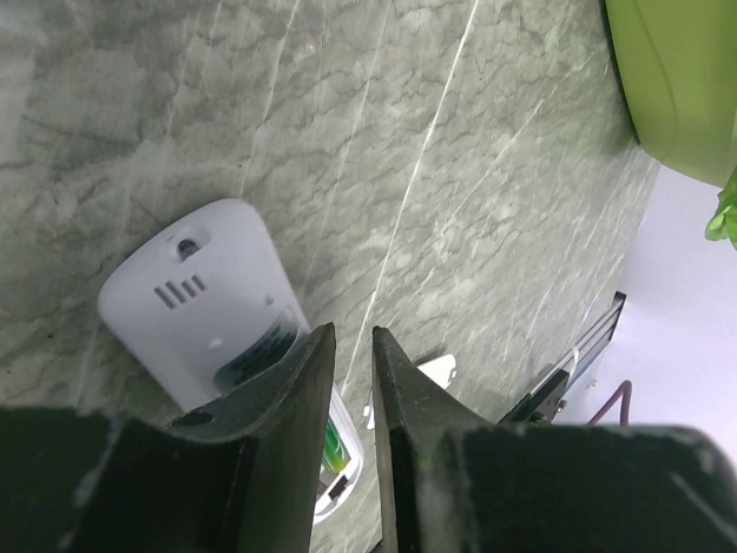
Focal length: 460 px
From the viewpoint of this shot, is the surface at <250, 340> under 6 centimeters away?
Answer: No.
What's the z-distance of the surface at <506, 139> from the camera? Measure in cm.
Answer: 22.3 centimeters.
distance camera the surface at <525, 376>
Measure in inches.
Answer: 16.0 inches.
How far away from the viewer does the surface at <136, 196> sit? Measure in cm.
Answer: 10.6 centimeters.
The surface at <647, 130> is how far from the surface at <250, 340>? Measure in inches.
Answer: 13.6 inches.
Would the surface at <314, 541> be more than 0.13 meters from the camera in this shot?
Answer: Yes.
